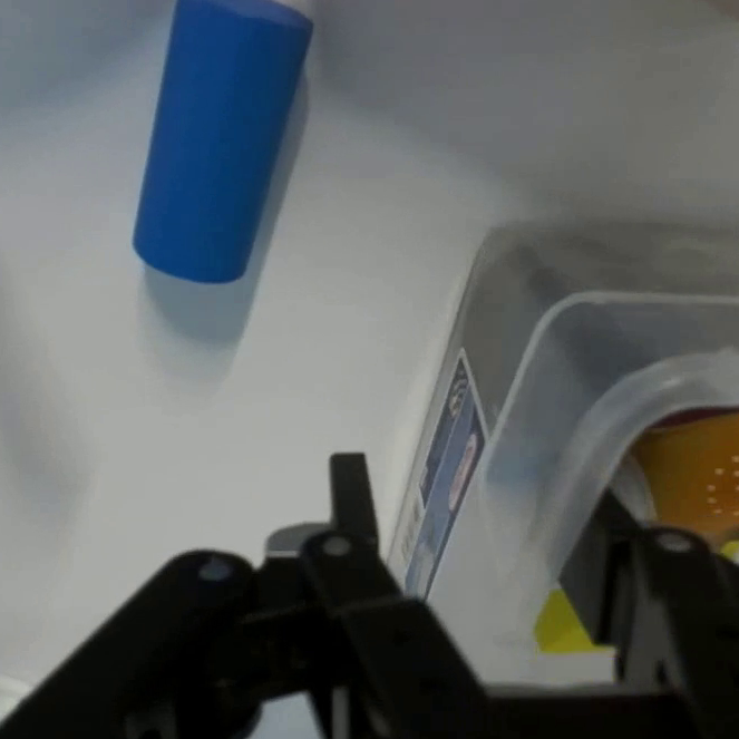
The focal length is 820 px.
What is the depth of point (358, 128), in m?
0.215
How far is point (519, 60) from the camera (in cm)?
21.1
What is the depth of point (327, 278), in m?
0.241
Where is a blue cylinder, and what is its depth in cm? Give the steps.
Pixel: (239, 46)
Edge pixels: (155, 120), (278, 153)
Size in pixels = √((278 − 155)² + (153 − 120)²) = 127 px
Physical size ≈ 2.9 cm
Distance from the camera = focal length × physical size ÷ size in pixels = 820 × 2.9 ÷ 127 = 18.7 cm
